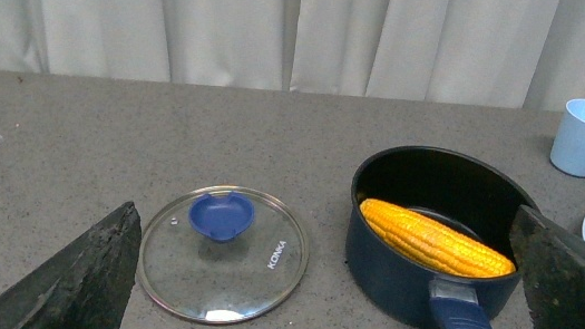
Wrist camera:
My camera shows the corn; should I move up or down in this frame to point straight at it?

Go down to aim at the corn.

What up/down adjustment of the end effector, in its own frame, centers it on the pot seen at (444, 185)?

You'd move 21.4cm down.

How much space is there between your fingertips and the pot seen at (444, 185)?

That's about 40.7cm.

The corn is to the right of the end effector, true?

yes

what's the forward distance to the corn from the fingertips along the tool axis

That'd be 21.0cm.

